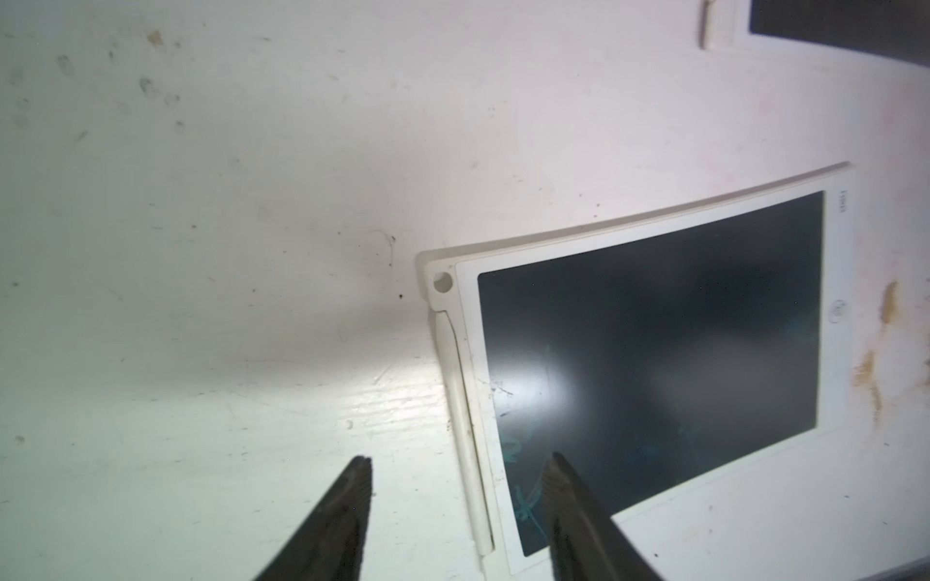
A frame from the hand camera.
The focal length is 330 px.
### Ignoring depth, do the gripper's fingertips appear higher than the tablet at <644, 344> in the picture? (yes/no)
No

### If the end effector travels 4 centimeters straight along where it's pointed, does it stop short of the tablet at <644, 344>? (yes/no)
Yes

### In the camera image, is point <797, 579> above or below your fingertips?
Below

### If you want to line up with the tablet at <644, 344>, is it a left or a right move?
Right!

